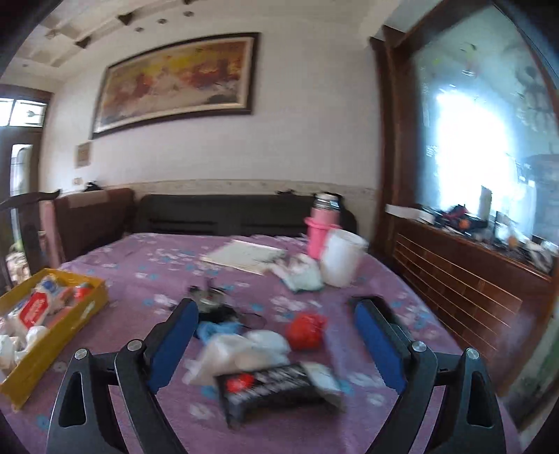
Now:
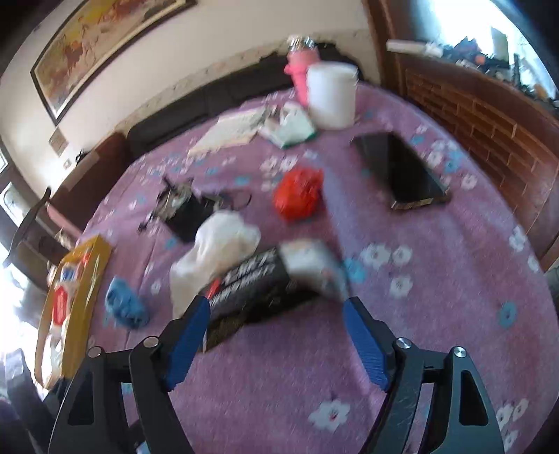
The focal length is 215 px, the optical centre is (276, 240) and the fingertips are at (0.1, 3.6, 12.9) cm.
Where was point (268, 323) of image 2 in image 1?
[278, 416]
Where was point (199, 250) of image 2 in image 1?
[226, 347]
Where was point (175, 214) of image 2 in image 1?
[207, 312]
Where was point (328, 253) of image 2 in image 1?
[332, 376]
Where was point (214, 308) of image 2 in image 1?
[255, 400]
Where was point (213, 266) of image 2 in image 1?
[239, 365]
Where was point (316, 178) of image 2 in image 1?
[323, 323]
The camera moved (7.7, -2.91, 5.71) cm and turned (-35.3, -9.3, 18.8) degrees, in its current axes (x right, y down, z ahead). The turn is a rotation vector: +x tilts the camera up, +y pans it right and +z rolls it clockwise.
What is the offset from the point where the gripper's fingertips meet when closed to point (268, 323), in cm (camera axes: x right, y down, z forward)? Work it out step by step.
Match in image 1: (278, 416)
Lens distortion: too large to triangulate
Estimated depth ≈ 16.6 cm
Right of the camera ≈ -0.6 cm
Down from the camera ≈ 6.8 cm
Offset = (right, down, depth) − fingertips = (-0.6, 6.8, 16.6) − (0.1, 3.6, 12.9) = (-0.7, 3.2, 3.7) cm
Between the fingers? no
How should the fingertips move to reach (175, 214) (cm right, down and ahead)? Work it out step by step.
Match in image 1: (207, 312)
Lens distortion: too large to triangulate
Estimated depth ≈ 22.4 cm
Right of the camera ≈ -11.5 cm
Down from the camera ≈ -3.0 cm
Offset = (right, down, depth) − fingertips = (-11.5, -3.0, 22.4) − (0.1, 3.6, 12.9) = (-11.6, -6.6, 9.5) cm
Between the fingers? no
